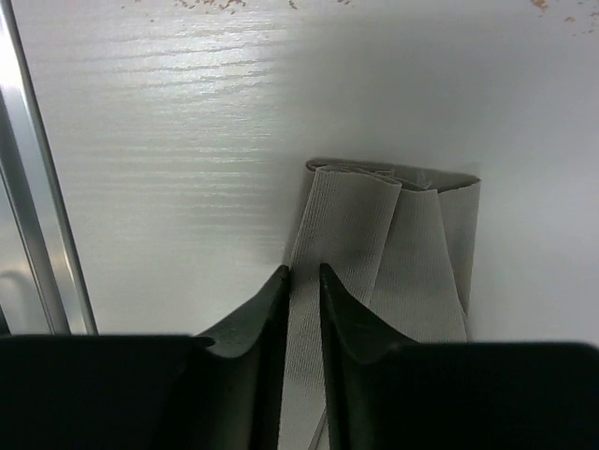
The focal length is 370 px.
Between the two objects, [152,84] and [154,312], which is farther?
[154,312]

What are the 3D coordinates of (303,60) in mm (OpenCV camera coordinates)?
(0, -61, 135)

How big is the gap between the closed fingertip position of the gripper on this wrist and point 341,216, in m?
0.03

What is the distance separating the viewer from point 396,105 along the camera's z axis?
0.14 m

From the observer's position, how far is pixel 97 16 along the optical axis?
0.425 feet

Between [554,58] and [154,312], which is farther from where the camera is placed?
[154,312]

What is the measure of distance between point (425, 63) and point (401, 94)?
0.01 m

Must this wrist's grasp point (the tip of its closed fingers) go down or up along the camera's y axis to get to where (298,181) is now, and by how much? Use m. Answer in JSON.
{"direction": "up", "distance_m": 0.037}

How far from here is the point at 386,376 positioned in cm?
3.7

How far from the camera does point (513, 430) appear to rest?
0.095 feet

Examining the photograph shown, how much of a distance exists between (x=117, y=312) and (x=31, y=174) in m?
0.07

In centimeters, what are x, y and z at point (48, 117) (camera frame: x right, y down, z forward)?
(-10.0, -4.3, 14.2)

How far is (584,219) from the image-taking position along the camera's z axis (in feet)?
0.52

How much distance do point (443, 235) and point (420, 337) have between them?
52 millimetres

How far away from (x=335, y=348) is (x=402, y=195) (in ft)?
0.30

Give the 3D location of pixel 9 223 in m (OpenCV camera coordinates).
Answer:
(-0.128, -0.001, 0.157)

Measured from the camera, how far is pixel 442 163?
149 mm

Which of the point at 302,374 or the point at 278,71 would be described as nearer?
the point at 278,71

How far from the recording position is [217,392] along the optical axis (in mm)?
45

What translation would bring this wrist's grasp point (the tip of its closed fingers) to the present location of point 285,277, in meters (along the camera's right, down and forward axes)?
(-0.005, 0.000, -0.016)

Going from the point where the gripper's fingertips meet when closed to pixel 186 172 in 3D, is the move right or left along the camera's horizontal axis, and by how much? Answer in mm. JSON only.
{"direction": "left", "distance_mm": 47}

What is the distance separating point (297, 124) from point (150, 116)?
57 mm

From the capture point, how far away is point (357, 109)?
141 millimetres

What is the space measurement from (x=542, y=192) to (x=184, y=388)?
6.53 inches

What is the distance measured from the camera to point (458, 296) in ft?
0.55
